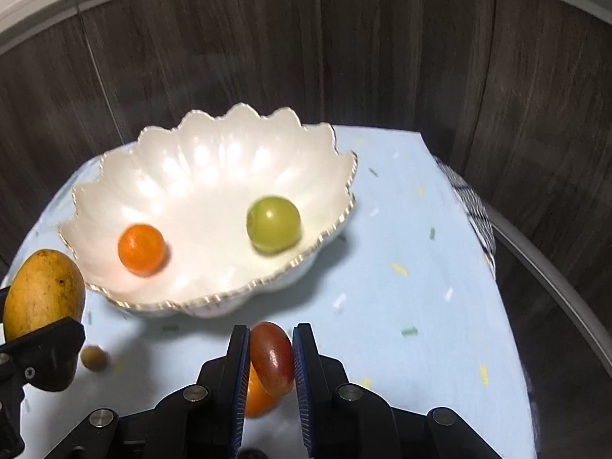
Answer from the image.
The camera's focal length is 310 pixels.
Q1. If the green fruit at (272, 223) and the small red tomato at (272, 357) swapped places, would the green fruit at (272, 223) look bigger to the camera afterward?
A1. Yes

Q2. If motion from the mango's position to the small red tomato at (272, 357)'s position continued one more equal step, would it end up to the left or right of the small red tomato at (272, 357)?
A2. Right

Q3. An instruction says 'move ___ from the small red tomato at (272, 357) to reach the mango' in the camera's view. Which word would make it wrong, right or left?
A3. Right

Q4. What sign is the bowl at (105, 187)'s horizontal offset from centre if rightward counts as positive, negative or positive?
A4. Negative

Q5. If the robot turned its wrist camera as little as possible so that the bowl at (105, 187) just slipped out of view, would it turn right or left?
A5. Right

